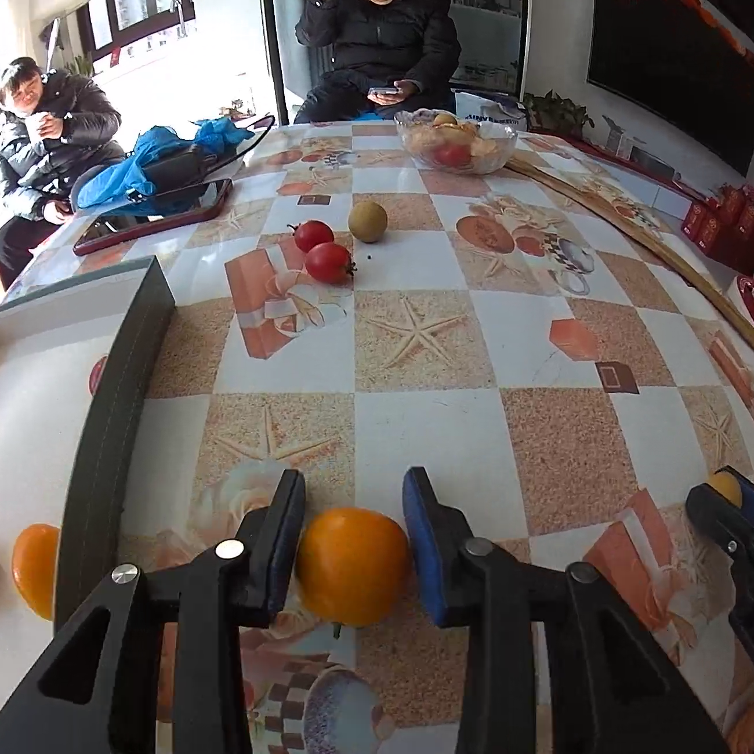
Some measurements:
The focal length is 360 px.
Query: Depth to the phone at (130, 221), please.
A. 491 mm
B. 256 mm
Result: B
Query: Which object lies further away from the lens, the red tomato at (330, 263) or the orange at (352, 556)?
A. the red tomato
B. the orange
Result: A
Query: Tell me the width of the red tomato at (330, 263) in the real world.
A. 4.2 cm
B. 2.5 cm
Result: B
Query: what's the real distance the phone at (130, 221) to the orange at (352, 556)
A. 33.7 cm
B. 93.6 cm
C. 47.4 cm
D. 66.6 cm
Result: A
